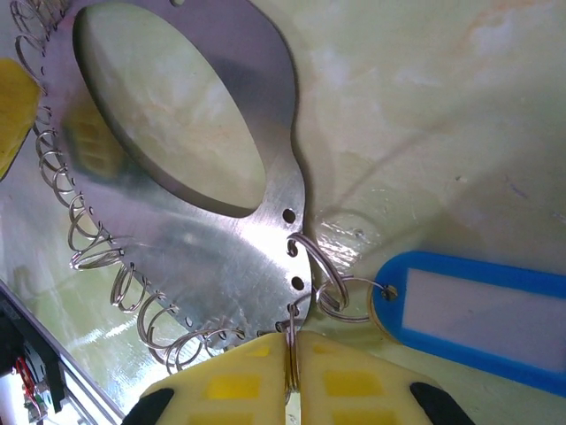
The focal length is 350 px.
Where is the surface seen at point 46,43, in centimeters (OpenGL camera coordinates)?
(-11.3, 8.0, -16.1)

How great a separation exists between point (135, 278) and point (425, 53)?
15.2cm

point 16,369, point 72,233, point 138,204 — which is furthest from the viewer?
point 16,369

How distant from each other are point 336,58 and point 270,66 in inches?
0.76

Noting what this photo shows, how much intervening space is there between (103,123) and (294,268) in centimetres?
10.9

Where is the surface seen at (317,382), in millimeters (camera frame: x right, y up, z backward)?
(6, -32, -66)

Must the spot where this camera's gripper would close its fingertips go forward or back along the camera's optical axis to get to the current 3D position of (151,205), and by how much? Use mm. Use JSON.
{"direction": "forward", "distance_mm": 46}

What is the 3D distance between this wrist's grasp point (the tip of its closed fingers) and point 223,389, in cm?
2.6

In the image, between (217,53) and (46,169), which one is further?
(46,169)

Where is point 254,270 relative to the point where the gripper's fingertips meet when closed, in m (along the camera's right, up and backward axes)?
(-0.012, 0.018, -0.017)

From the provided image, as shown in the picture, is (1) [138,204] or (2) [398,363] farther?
(1) [138,204]

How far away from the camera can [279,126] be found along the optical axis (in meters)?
0.092

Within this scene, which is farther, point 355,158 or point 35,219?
point 35,219

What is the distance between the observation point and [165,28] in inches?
4.34

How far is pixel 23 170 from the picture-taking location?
0.234 metres

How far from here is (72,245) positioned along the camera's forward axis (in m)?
0.207

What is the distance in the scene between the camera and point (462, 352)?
71 millimetres

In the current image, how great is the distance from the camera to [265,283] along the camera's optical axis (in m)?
0.108

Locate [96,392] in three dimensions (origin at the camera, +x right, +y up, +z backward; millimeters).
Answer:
(-142, -135, -256)

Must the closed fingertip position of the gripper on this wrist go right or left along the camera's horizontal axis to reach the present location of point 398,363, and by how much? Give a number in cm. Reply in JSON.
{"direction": "right", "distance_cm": 2.7}

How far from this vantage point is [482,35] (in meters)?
0.060

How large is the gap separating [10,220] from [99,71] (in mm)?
222

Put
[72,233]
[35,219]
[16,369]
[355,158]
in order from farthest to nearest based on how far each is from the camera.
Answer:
[16,369], [35,219], [72,233], [355,158]

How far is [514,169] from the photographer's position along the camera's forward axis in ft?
0.203

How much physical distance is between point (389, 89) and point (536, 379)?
0.063m

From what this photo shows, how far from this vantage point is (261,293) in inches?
4.34
